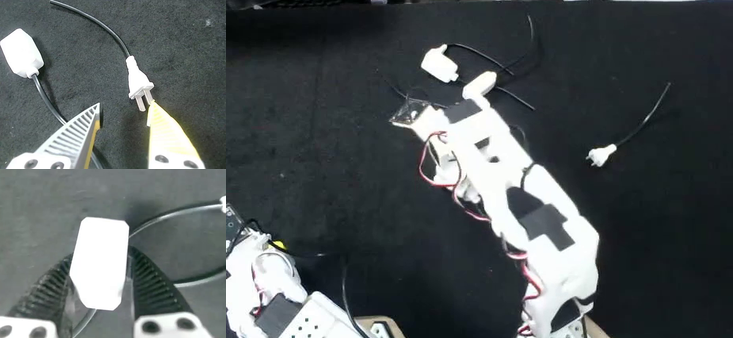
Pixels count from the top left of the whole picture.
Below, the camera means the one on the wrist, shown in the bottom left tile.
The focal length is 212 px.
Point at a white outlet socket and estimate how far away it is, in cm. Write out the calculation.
Pixel: (99, 239)
Edges: (72, 260), (126, 267)
Apparent span = √((126 − 72)² + (267 − 260)²) = 54 px
True span ≈ 2.8 cm
Depth = focal length × true span ÷ apparent span = 212 × 2.8 ÷ 54 = 11.0 cm
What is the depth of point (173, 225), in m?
0.130
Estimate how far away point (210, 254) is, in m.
0.139
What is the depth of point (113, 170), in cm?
11.6
